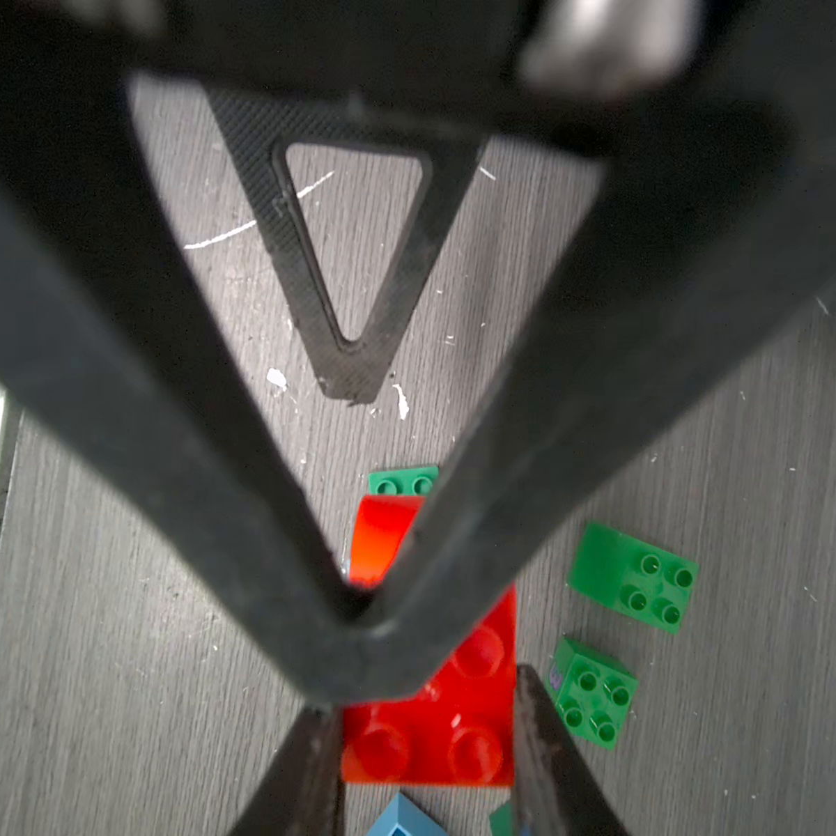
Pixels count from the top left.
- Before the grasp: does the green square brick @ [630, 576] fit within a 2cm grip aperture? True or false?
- false
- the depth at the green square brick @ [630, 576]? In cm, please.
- The camera is 21.0cm from the green square brick @ [630, 576].
